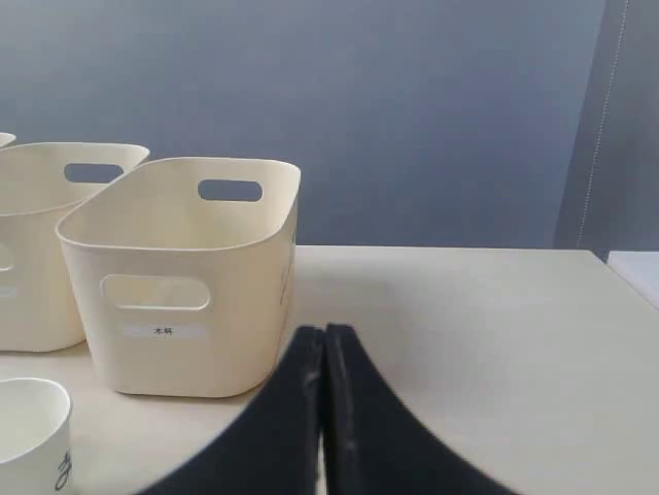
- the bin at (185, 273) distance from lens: 36.2 centimetres
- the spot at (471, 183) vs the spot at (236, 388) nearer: the spot at (236, 388)
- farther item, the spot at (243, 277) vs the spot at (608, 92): the spot at (608, 92)
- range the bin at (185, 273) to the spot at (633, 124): 84.7 centimetres
